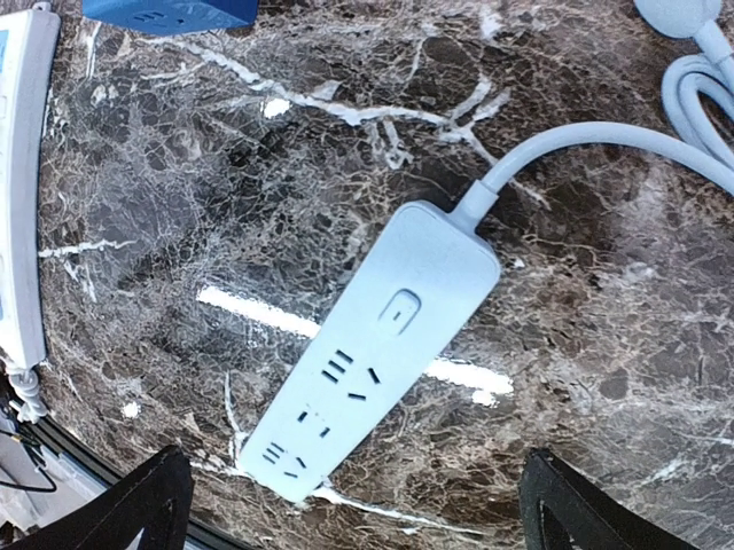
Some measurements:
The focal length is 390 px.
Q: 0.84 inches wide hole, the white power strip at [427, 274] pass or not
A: Nope
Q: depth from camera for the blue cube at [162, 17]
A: Estimated at 5.2 inches.
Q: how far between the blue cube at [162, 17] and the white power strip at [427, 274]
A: About 6.2 inches apart.
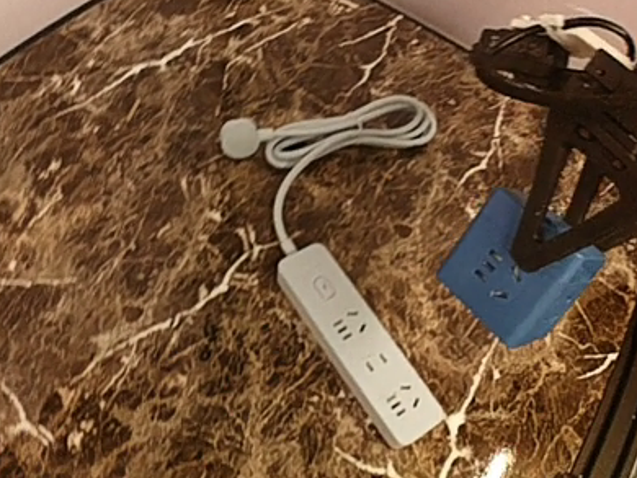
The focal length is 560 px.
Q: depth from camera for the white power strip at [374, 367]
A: Estimated at 15.9 inches.
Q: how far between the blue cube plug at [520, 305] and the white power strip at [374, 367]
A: About 6.7 inches apart.
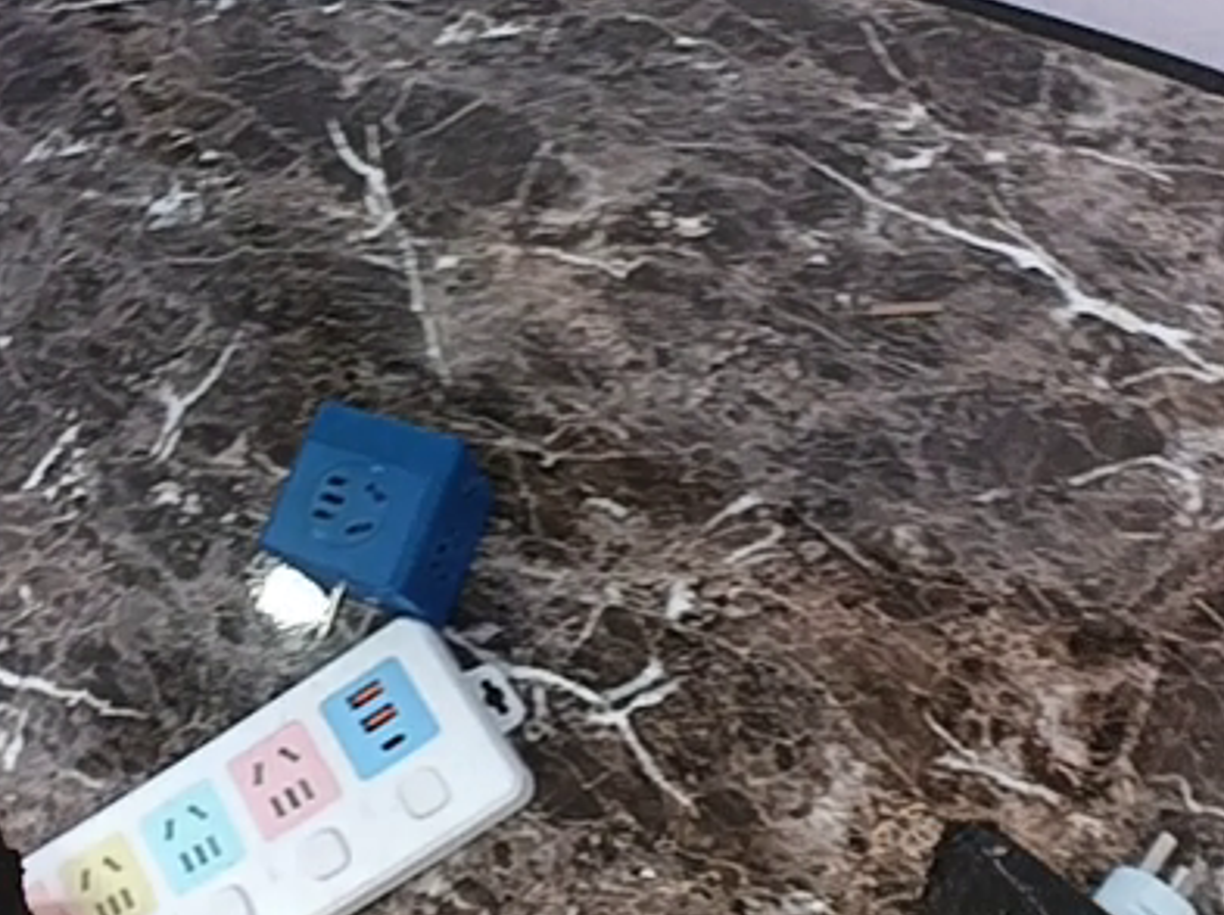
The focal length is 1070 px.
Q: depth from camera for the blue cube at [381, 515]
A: Estimated at 14.3 inches.
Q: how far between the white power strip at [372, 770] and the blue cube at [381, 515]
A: About 3.5 inches apart.
